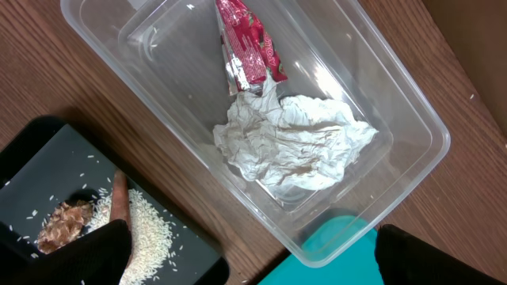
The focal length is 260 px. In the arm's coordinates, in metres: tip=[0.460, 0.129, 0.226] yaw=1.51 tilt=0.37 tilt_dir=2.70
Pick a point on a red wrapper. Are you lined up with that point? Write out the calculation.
Red wrapper: at (250, 55)
Going straight down, the gripper lands at: (228, 154)
Gap right in the picture ≈ 0.023 m
Gap up in the picture ≈ 0.107 m
Picture right, in the arm's axes = (cos(yaw), sin(yaw)) = (cos(1.51), sin(1.51)) = (0.061, 0.998)
Picture up, in the arm's axes = (-sin(yaw), cos(yaw)) = (-0.998, 0.061)
Move = gap right × picture right + gap up × picture up = 0.023 × (0.061, 0.998) + 0.107 × (-0.998, 0.061) = (-0.105, 0.029) m
Target = tip + move = (0.460, 0.129) + (-0.105, 0.029) = (0.355, 0.158) m
Distance to move = √((-0.105)² + 0.029²) = 0.109 m
Lined up (within 0.02 m)? 0.109 ≥ 0.02, so no
